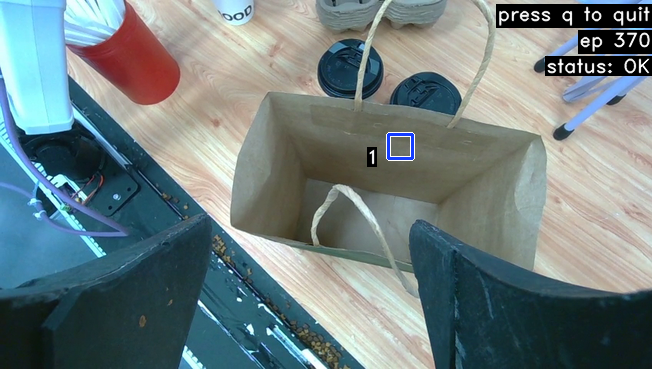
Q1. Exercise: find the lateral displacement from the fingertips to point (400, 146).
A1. 0.078 meters right

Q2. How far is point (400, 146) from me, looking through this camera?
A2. 0.312 meters

